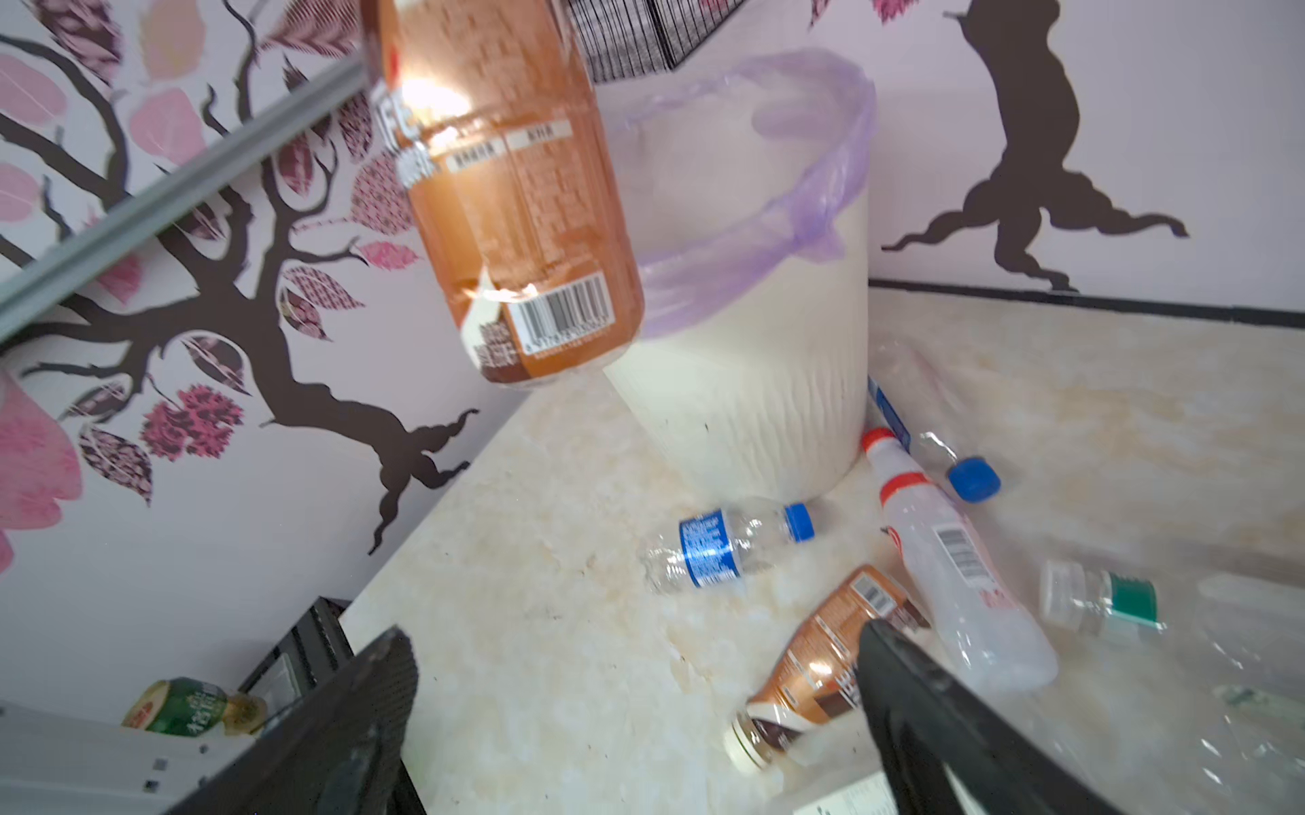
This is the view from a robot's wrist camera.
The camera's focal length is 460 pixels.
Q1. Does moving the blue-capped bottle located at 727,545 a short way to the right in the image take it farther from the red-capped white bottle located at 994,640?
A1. no

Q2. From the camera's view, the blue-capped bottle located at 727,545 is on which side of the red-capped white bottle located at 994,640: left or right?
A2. left

